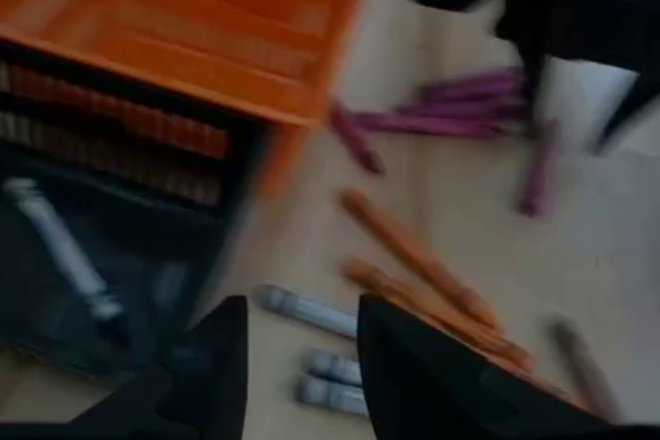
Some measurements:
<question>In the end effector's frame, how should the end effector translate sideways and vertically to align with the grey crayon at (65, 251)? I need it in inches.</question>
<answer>left 3.3in; down 0.9in</answer>
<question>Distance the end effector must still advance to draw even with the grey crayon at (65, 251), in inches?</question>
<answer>3.5in</answer>
